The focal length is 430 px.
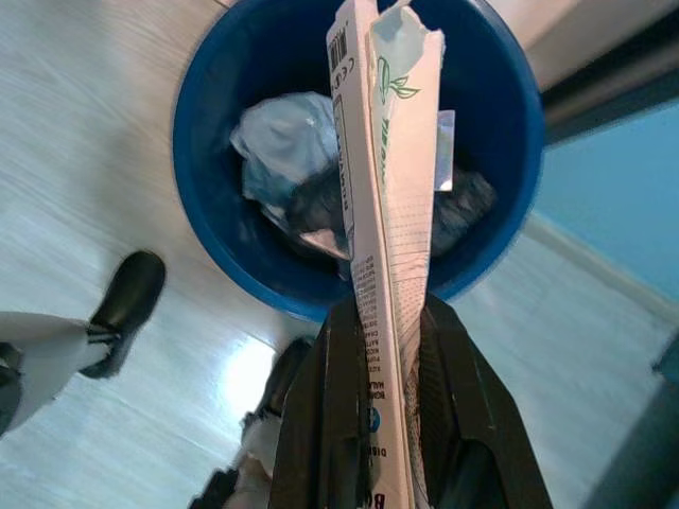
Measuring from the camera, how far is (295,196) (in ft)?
1.443

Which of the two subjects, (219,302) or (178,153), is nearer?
(178,153)

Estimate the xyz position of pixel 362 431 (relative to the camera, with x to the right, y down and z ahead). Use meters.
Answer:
(0.003, 0.030, 0.070)

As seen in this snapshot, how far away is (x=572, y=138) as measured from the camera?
0.339 meters

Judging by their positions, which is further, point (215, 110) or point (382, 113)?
point (215, 110)

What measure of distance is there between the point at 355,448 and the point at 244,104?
0.395 metres

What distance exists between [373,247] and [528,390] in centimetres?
63.5

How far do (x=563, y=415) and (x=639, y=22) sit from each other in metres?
0.544

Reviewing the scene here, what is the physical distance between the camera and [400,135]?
9.8 cm

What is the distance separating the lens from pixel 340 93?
10.4 cm

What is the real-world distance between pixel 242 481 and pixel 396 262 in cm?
28.6

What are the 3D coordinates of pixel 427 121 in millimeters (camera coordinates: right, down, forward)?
(20, -30, 102)

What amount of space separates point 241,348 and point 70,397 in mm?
237

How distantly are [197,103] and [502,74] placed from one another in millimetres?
237

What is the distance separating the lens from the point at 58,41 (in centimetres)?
57.1

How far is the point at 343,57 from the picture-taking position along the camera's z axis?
102 mm

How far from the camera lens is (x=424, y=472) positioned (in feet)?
0.260

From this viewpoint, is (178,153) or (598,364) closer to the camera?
(178,153)

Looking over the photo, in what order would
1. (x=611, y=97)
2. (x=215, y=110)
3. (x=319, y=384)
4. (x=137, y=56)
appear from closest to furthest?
(x=319, y=384), (x=611, y=97), (x=215, y=110), (x=137, y=56)

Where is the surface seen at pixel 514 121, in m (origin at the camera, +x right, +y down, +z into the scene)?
(0.137, -0.101, 0.342)

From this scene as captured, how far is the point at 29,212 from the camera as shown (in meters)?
0.572

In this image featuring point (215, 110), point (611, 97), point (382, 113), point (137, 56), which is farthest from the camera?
point (137, 56)

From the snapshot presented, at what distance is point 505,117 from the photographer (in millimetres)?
350
